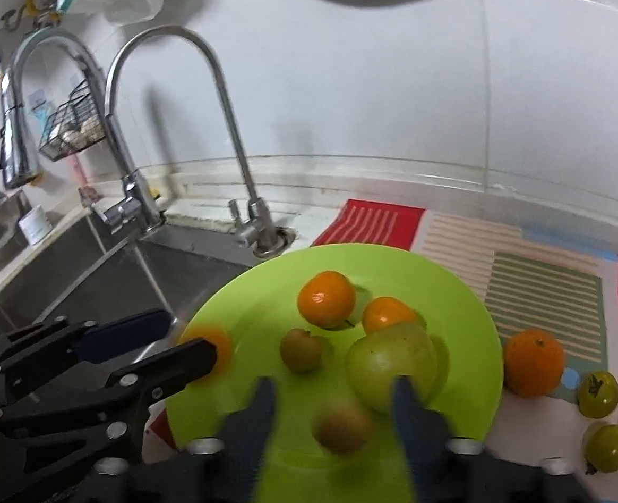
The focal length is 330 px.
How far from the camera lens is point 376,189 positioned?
1.148 feet

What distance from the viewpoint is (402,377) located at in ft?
0.361

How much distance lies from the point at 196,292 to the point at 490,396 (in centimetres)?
30.5

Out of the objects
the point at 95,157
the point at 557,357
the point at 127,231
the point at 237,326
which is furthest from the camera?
the point at 95,157

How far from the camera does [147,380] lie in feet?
0.362

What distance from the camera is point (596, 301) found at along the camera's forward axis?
7.45 inches

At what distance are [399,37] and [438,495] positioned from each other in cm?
32.9

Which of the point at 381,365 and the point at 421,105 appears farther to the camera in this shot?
the point at 421,105

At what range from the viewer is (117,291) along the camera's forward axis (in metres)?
0.395

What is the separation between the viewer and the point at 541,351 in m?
0.144

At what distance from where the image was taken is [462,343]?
182 millimetres

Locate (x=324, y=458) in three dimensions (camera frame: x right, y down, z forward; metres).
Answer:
(0.007, 0.109, 0.149)

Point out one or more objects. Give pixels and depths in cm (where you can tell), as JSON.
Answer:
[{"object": "patterned mat", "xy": [547, 292], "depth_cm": 21.2}, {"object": "green plate", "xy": [466, 302], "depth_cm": 20.3}, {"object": "green apple", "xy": [393, 363], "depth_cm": 14.8}, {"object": "brown fruit", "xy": [340, 427]}]

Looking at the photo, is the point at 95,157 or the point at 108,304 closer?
the point at 108,304

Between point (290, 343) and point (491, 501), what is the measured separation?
6.22 inches

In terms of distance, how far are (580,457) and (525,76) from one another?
0.949 ft

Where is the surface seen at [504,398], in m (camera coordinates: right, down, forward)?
(0.117, 0.085, 0.156)

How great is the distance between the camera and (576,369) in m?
0.154
